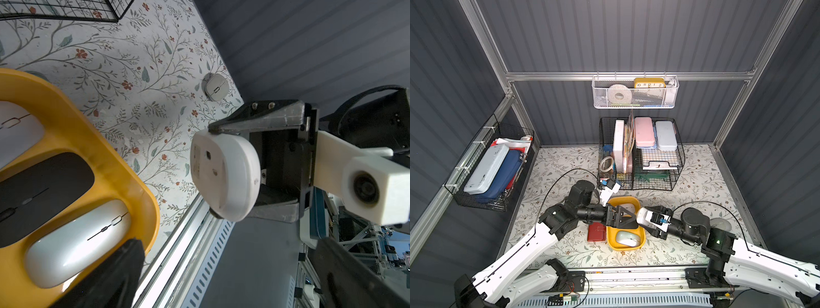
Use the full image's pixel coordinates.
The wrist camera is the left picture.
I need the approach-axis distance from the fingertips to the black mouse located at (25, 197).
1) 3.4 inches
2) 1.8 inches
1) 3.4 inches
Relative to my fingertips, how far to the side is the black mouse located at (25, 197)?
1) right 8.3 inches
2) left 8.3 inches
2) left 8.3 inches
